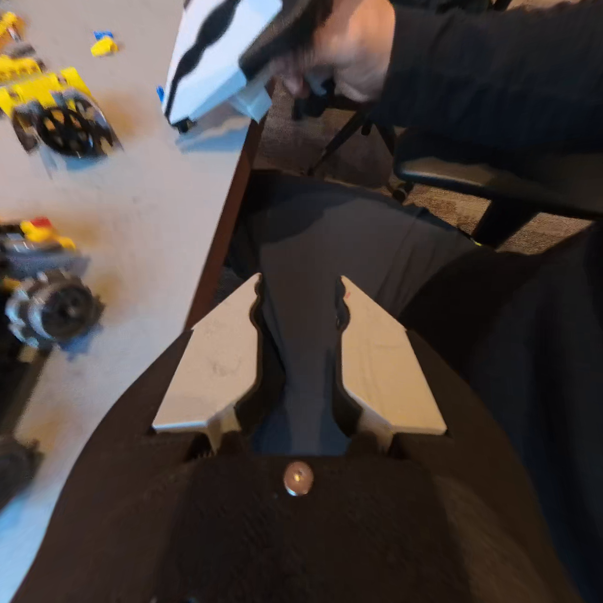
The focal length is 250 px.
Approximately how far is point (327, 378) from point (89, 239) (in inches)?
8.46

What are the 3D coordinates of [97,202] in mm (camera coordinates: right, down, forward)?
(-148, -72, 183)

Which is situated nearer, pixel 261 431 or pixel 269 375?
pixel 261 431

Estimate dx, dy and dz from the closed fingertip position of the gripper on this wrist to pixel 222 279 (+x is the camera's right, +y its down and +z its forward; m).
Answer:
(-0.084, -0.008, 0.117)

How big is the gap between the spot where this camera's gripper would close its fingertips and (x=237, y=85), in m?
0.140

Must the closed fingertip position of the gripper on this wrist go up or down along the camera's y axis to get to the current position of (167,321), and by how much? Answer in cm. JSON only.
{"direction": "down", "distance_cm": 2.7}

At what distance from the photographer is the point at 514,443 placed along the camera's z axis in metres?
0.125

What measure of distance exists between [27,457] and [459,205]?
1308 mm

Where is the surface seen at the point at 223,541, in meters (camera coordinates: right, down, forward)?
(-0.013, 0.040, 0.042)

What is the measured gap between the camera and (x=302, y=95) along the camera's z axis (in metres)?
0.233

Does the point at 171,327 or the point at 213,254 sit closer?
the point at 171,327

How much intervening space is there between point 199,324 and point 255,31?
0.184 meters

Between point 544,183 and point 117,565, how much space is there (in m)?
0.381

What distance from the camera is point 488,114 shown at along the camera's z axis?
0.219 metres

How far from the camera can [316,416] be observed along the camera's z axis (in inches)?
8.99

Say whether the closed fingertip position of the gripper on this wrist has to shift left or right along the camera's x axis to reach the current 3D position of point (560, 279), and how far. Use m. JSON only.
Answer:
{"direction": "right", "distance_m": 0.158}

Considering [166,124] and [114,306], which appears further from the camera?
[166,124]

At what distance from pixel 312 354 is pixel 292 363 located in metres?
0.022

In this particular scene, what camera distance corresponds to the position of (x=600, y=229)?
0.168 metres

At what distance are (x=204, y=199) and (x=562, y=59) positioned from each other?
0.285 metres

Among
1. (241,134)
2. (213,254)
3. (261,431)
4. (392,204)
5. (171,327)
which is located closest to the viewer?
(171,327)

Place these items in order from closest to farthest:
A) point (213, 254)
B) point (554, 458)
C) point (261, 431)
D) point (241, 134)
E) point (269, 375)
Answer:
point (554, 458) < point (213, 254) < point (241, 134) < point (261, 431) < point (269, 375)

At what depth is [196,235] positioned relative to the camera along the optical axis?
0.176 metres

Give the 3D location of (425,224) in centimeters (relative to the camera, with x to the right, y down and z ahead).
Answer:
(14.7, -9.1, 29.9)

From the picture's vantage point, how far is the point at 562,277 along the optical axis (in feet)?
0.506

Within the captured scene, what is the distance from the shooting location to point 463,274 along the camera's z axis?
25.4 centimetres

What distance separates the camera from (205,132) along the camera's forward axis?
211 mm
